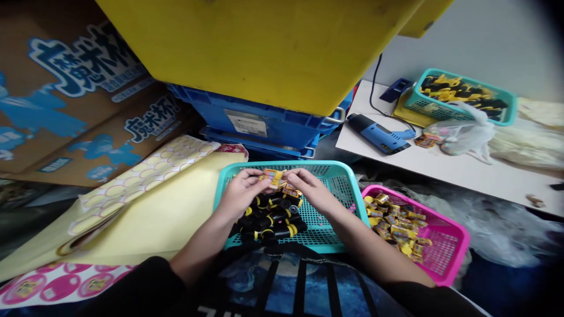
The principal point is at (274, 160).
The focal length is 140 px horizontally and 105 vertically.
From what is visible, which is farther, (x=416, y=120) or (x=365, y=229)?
(x=416, y=120)

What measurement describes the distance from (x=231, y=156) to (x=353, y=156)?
0.650 metres

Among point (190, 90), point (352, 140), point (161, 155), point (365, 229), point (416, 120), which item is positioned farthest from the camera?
point (416, 120)

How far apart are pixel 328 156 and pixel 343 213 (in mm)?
630

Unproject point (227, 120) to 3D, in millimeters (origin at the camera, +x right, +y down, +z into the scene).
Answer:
(-138, -156, 407)

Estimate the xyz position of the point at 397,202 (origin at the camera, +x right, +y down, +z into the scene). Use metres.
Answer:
(0.502, 0.228, 0.564)

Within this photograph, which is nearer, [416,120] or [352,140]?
[352,140]

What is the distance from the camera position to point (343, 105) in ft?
1.000

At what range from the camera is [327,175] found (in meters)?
0.438

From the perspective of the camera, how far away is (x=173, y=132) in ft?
1.751

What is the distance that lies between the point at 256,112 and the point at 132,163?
0.465m

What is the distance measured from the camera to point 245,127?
420 millimetres

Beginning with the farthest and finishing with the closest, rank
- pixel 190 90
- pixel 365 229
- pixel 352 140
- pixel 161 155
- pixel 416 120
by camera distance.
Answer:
pixel 416 120 > pixel 352 140 > pixel 161 155 > pixel 190 90 > pixel 365 229

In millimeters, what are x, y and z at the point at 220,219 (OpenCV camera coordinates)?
(-84, 125, 219)

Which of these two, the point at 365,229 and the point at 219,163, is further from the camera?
the point at 219,163

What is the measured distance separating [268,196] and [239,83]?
0.339m

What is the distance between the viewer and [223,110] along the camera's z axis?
357mm

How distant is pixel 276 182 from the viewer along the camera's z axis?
0.852 feet

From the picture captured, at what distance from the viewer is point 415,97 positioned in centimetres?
54.3

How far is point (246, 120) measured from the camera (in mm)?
380

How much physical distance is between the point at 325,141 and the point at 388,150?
344 millimetres

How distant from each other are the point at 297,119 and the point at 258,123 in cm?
12.9

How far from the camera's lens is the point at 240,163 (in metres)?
0.395
